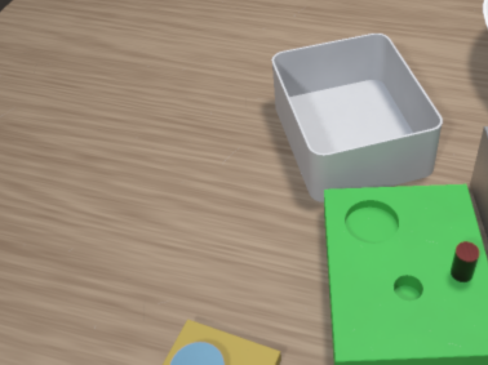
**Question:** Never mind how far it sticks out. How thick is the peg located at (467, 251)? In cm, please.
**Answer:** 1.6 centimeters.

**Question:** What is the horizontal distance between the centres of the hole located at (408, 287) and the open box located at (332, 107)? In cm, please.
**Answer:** 17.8 centimeters.

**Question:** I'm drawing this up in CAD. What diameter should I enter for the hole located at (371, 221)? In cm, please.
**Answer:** 4.1 centimeters.

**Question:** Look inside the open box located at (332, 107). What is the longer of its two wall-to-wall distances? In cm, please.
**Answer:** 13.2 centimeters.

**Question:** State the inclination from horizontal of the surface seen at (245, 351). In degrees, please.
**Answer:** 0°.

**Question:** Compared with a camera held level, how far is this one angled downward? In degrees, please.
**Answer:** 49°.

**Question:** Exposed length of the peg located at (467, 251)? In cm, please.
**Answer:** 2.6 centimeters.

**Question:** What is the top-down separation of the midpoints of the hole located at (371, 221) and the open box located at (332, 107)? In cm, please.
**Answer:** 11.9 centimeters.

